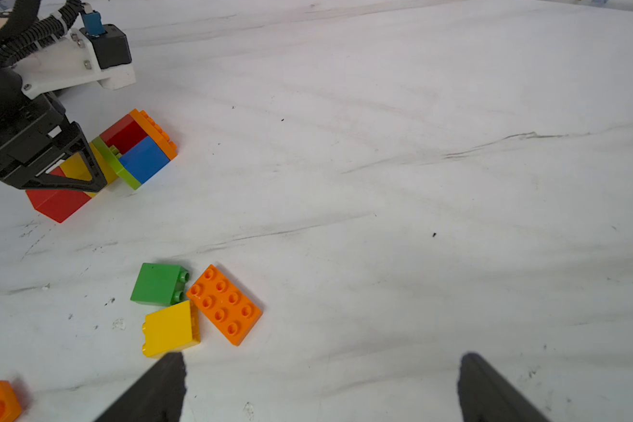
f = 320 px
Q: Is the green brick at (157, 283) more than 2 cm wide, edge to edge? True or false?
A: true
Q: Estimate the camera's range to the wide orange brick at (226, 304). [centimetres]
A: 27.5 cm
Q: Is the red foot brick at (57, 205) farther from the camera than the green brick at (157, 283), or is it the other way around?
A: the red foot brick
Q: So how far away from us is the yellow brick at (171, 329) in this picture? [centimetres]
A: 26.5 cm
